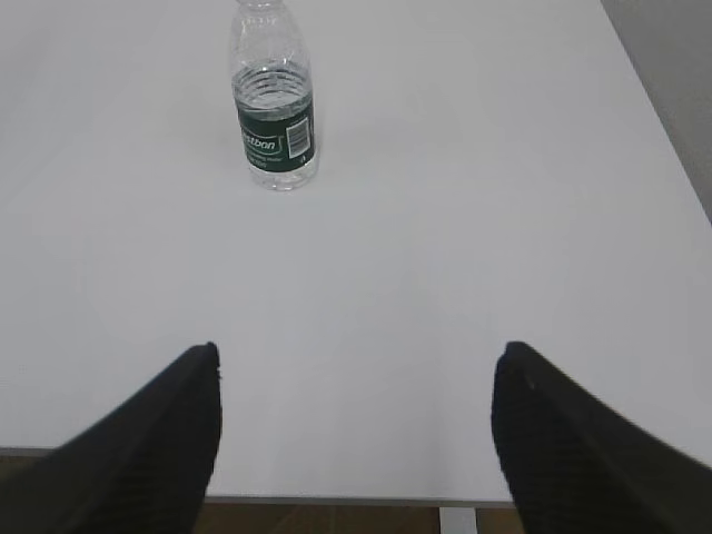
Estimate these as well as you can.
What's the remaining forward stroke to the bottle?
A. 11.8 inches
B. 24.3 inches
A
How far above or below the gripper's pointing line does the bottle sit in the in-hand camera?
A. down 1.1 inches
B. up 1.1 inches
B
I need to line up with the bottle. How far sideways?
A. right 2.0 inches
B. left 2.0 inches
B
